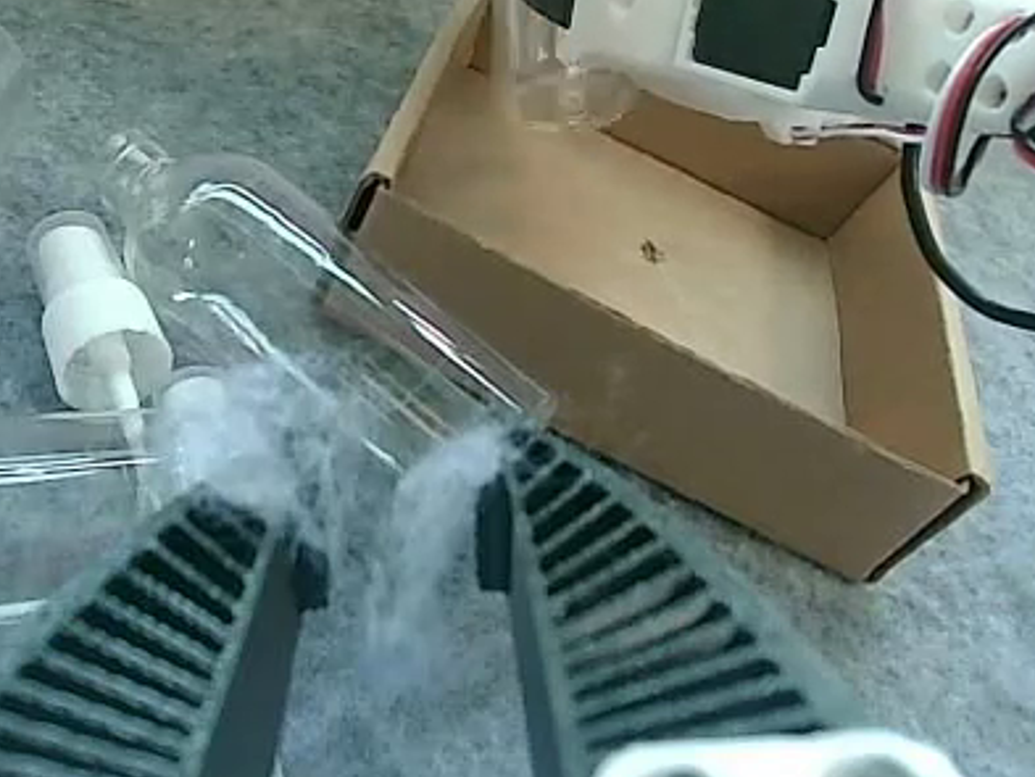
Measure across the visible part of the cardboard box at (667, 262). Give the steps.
Real span ≈ 15.4 cm
Edges: (390, 124), (979, 418)
Span in the image = √((979 − 390)² + (418 − 124)²) = 658 px
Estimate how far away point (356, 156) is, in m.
0.342
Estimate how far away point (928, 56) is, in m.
0.196
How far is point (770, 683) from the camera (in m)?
0.093
